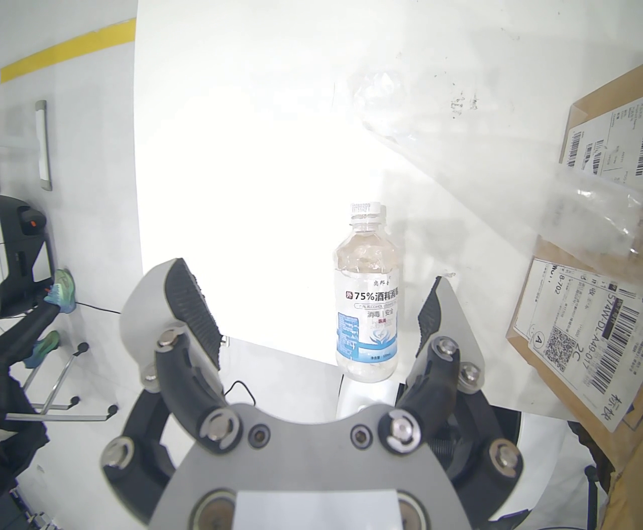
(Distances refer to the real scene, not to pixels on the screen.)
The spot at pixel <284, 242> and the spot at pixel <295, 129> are 12.9 cm apart.
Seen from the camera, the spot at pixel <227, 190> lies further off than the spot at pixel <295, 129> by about 4.0 cm.
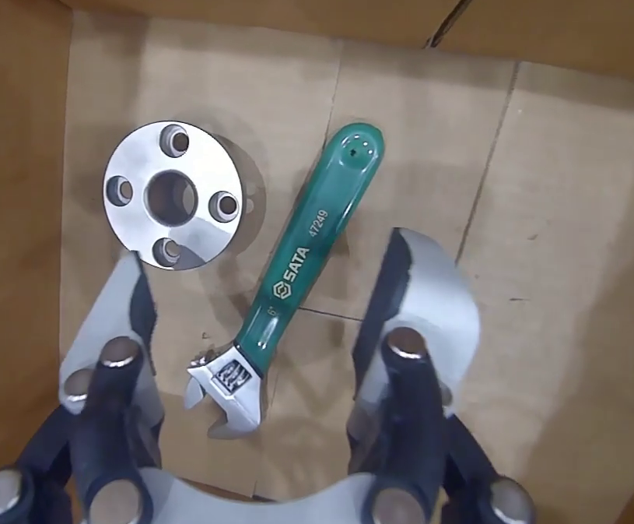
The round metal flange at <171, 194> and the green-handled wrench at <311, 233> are 5.7 cm apart.
